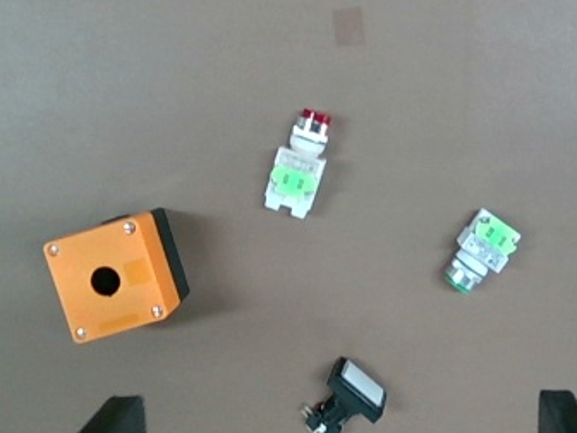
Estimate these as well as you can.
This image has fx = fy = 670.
Input: The orange box at pixel (117, 270): how wide? Report lengths in centimetres.
Output: approximately 8.7 cm
